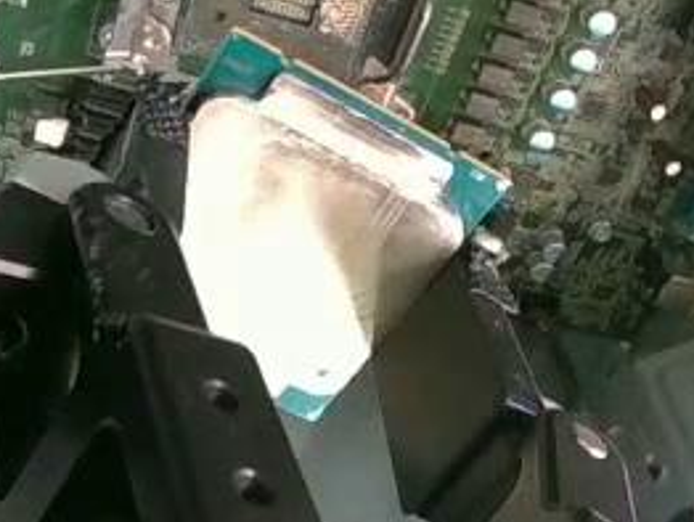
Please report the distance between the lens and pixel [176, 181]. [millimeters] A rough figure will do. -> 124 millimetres
What's the depth of pixel [573, 351] in this frame? [millimeters] A rough figure will do. -> 385 millimetres
the depth at pixel [189, 390]? [millimeters] A rough figure will do. -> 84 millimetres
Tell me the distance from the viewpoint to pixel [287, 494]. [millimeters] A rough figure will do. -> 79 millimetres
